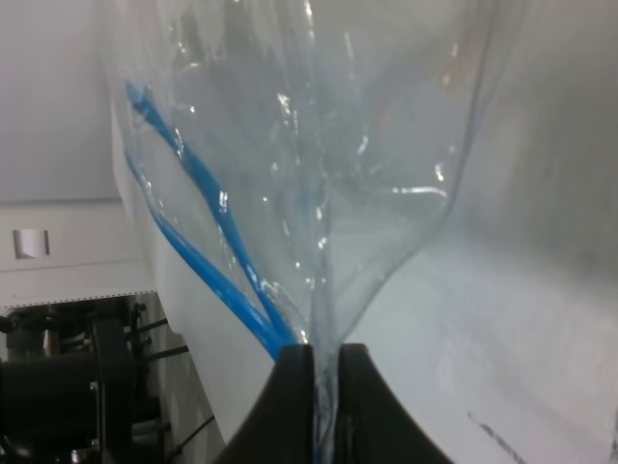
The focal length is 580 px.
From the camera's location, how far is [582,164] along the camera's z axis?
11.4 centimetres

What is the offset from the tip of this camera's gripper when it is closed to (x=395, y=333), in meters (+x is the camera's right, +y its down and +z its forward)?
(0.024, 0.001, 0.068)

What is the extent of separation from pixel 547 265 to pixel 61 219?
1.46m

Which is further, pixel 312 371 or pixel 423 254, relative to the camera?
pixel 423 254

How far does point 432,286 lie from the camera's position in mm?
170

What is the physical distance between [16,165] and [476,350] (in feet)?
2.82

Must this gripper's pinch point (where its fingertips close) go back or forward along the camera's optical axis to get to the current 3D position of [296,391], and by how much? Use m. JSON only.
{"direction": "back", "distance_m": 0.025}

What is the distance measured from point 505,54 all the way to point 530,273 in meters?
0.05

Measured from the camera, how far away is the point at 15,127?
2.673ft

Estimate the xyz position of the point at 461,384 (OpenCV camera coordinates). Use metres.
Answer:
(0.041, 0.040, 0.157)

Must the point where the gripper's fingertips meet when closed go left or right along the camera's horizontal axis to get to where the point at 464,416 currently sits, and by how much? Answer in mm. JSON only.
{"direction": "right", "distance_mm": 37}

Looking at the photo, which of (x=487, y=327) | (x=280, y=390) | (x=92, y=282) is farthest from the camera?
(x=92, y=282)

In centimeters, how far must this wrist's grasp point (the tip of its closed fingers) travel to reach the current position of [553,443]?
5.1

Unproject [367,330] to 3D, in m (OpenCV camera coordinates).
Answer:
(0.021, 0.033, 0.202)

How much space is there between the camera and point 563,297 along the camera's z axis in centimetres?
12.1

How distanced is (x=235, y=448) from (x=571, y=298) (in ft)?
0.25

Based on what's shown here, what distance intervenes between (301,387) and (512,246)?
66 mm

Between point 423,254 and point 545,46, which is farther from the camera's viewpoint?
point 423,254

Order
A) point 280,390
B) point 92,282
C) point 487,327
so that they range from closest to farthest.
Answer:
point 280,390 < point 487,327 < point 92,282

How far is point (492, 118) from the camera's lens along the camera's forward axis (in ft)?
0.46

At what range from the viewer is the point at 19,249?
145.6 centimetres

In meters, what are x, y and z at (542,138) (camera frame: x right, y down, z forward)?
(0.050, -0.020, 0.123)

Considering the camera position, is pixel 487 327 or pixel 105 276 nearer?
pixel 487 327

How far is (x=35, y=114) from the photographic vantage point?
31.87 inches

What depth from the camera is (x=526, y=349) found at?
0.13m

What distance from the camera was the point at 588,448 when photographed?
119 millimetres

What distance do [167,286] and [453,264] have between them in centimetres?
36.4
